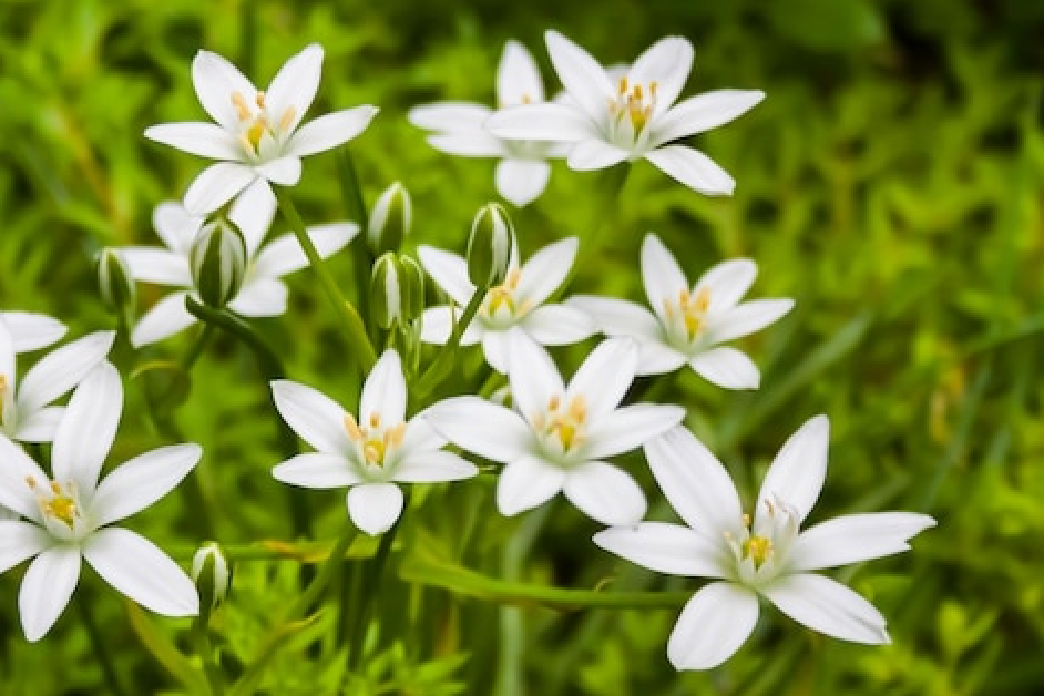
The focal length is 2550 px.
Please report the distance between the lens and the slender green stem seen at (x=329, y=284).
33.5cm.
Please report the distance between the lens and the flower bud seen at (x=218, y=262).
33.0cm.
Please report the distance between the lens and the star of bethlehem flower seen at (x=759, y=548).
31.9cm.
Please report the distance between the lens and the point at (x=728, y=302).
35.9cm.
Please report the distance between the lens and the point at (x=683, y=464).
32.7cm.
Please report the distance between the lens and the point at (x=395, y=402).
32.4cm.
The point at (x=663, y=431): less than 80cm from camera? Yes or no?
Yes.
